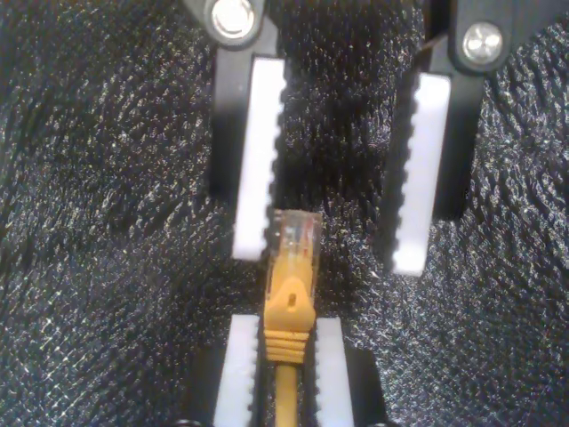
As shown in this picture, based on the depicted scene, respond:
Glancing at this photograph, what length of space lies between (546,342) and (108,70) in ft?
1.19

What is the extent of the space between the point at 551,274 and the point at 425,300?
8.8cm

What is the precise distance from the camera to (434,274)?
14.79 inches

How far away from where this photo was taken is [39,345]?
14.96 inches

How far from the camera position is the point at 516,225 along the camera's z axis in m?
0.38

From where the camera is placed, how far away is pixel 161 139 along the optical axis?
39.0 centimetres

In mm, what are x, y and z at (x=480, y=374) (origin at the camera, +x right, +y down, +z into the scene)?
(127, 110, 367)

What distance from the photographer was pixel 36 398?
1.227ft

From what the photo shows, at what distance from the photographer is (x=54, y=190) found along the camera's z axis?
1.284ft

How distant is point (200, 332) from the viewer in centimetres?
37.4

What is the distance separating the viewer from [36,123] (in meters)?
0.40

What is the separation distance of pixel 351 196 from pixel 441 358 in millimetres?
125

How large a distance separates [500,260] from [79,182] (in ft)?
0.99

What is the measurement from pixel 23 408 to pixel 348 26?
1.154ft

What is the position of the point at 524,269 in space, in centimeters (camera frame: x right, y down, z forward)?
(16.0, 4.0, 37.5)

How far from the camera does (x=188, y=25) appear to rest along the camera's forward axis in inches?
15.72

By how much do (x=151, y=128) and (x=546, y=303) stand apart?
301mm

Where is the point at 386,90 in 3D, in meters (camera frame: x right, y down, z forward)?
(0.068, -0.087, 0.388)
